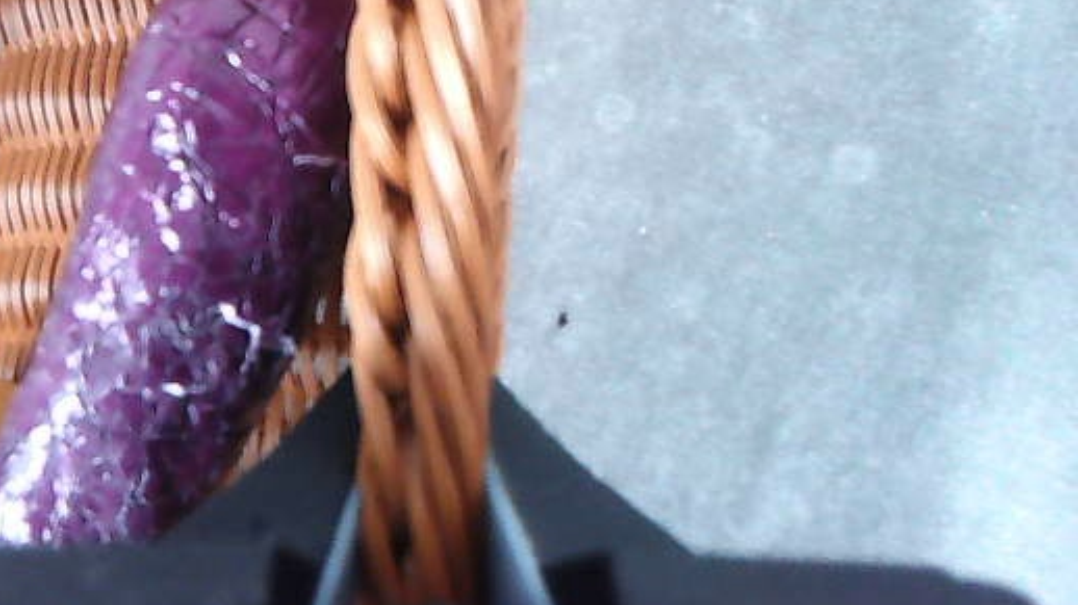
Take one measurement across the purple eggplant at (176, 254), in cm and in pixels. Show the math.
Physical size ≈ 3.7 cm
Edge pixels: (82, 220), (309, 303)
Apparent size = √((309 - 82)² + (303 - 220)²) = 242 px
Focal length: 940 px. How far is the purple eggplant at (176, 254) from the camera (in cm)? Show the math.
Distance = focal length × physical size / apparent size = 940 × 3.7 / 242 = 14.4 cm
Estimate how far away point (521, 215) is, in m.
0.265
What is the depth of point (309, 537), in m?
0.081
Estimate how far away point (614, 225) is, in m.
0.256
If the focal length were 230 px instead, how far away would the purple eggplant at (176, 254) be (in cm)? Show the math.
Distance = focal length × physical size / apparent size = 230 × 3.7 / 242 = 3.5 cm
